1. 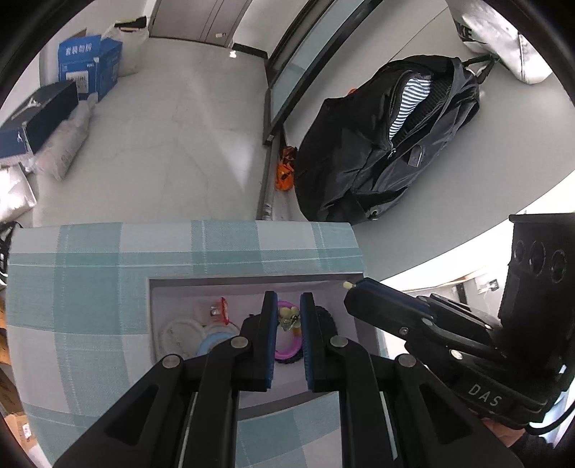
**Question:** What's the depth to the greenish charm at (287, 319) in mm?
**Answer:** about 122mm

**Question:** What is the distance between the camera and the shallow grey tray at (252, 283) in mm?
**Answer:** about 164mm

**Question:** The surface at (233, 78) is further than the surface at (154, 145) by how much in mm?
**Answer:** about 454mm

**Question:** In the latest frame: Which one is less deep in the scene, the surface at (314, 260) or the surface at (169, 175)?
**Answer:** the surface at (314, 260)

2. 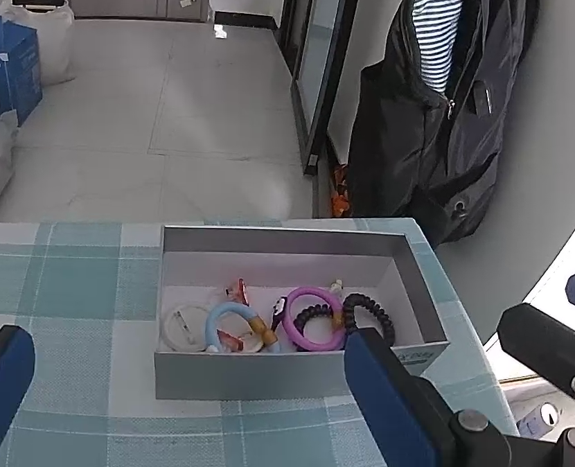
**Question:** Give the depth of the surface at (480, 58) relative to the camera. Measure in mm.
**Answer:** about 430mm

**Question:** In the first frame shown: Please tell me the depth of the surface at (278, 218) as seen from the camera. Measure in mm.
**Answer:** about 799mm

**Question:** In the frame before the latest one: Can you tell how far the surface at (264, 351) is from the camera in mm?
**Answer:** about 76mm

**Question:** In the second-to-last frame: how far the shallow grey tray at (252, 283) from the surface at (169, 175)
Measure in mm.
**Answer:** about 698mm

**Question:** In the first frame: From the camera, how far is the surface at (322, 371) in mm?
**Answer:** about 67mm

